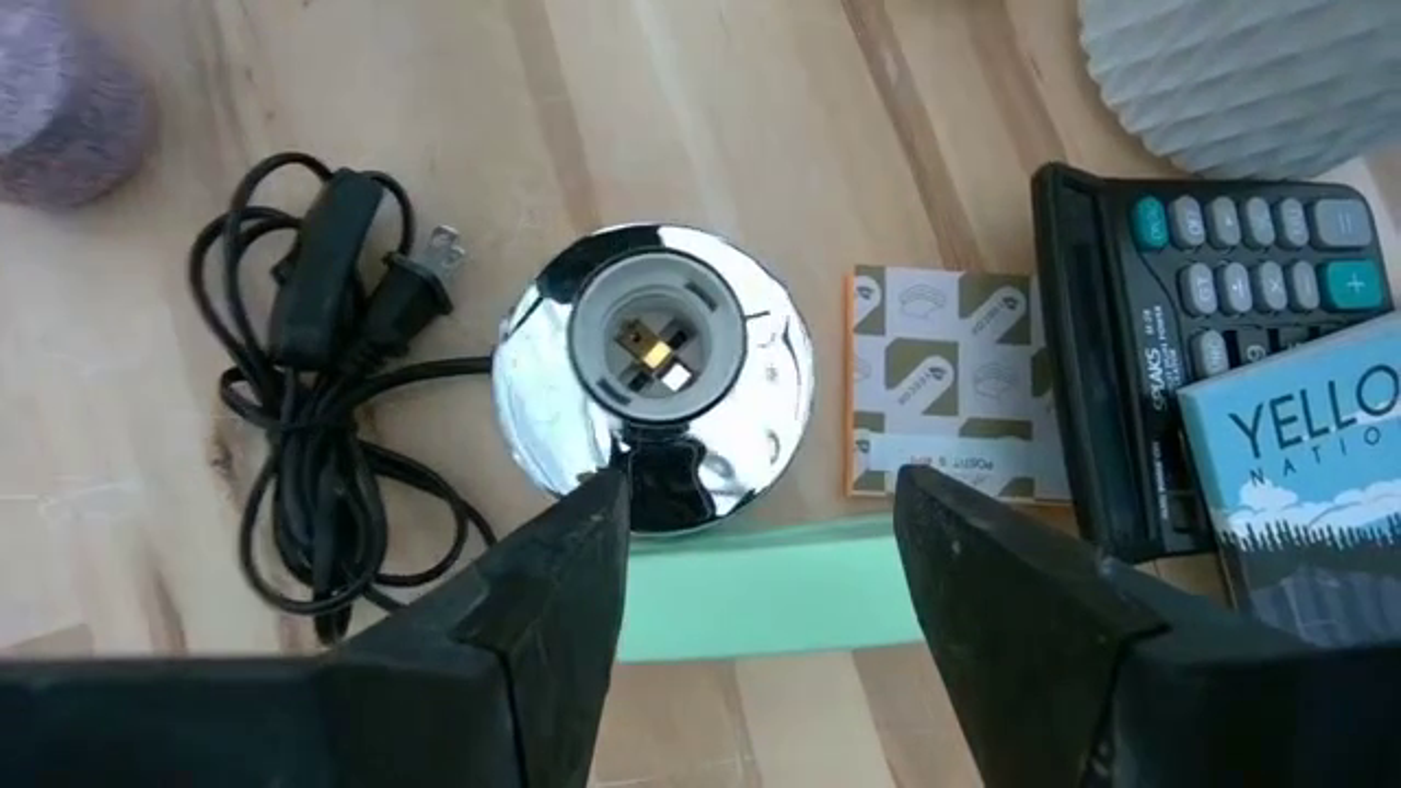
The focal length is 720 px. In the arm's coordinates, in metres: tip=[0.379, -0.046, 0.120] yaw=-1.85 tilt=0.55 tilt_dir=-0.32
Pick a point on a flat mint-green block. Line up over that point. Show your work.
Flat mint-green block: pixel (754, 592)
Spot straight below the gripper: (722, 525)
Error right in the image ≈ 0.007 m
Error up in the image ≈ -0.017 m
Image right, in the arm's axes = (cos(yaw), sin(yaw)) = (cos(-1.85), sin(-1.85)) = (-0.276, -0.961)
Image up, in the arm's axes = (-sin(yaw), cos(yaw)) = (0.961, -0.276)
Move = error right × image right + error up × image up = 0.007 × (-0.276, -0.961) + (-0.017) × (0.961, -0.276) = (-0.018, -0.002) m
New position = tip + move = (0.379, -0.046) + (-0.018, -0.002) = (0.361, -0.048) m
Distance to move = √((-0.018)² + (-0.002)²) = 0.018 m
Lined up before the move (within 0.02 m)? 0.018 < 0.02, so yes
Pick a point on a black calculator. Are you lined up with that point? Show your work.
Black calculator: pixel (1205, 261)
Spot straight below the gripper: (722, 525)
Error right in the image ≈ 0.150 m
Error up in the image ≈ 0.082 m
Image right, in the arm's axes = (cos(yaw), sin(yaw)) = (cos(-1.85), sin(-1.85)) = (-0.276, -0.961)
Image up, in the arm's axes = (-sin(yaw), cos(yaw)) = (0.961, -0.276)
Move = error right × image right + error up × image up = 0.150 × (-0.276, -0.961) + 0.082 × (0.961, -0.276) = (0.037, -0.167) m
New position = tip + move = (0.379, -0.046) + (0.037, -0.167) = (0.416, -0.213) m
Distance to move = √(0.037² + (-0.167)²) = 0.171 m
Lined up (within 0.02 m)? 0.171 ≥ 0.02, so no
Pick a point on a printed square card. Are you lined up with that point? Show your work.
Printed square card: pixel (951, 384)
Spot straight below the gripper: (722, 525)
Error right in the image ≈ 0.074 m
Error up in the image ≈ 0.045 m
Image right, in the arm's axes = (cos(yaw), sin(yaw)) = (cos(-1.85), sin(-1.85)) = (-0.276, -0.961)
Image up, in the arm's axes = (-sin(yaw), cos(yaw)) = (0.961, -0.276)
Move = error right × image right + error up × image up = 0.074 × (-0.276, -0.961) + 0.045 × (0.961, -0.276) = (0.023, -0.084) m
New position = tip + move = (0.379, -0.046) + (0.023, -0.084) = (0.402, -0.130) m
Distance to move = √(0.023² + (-0.084)²) = 0.087 m
Lined up (within 0.02 m)? 0.087 ≥ 0.02, so no
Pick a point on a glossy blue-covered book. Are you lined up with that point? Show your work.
Glossy blue-covered book: pixel (1314, 458)
Spot straight below the gripper: (722, 525)
Error right in the image ≈ 0.170 m
Error up in the image ≈ 0.020 m
Image right, in the arm's axes = (cos(yaw), sin(yaw)) = (cos(-1.85), sin(-1.85)) = (-0.276, -0.961)
Image up, in the arm's axes = (-sin(yaw), cos(yaw)) = (0.961, -0.276)
Move = error right × image right + error up × image up = 0.170 × (-0.276, -0.961) + 0.020 × (0.961, -0.276) = (-0.028, -0.169) m
New position = tip + move = (0.379, -0.046) + (-0.028, -0.169) = (0.351, -0.215) m
Distance to move = √((-0.028)² + (-0.169)²) = 0.171 m
Lined up (within 0.02 m)? 0.171 ≥ 0.02, so no
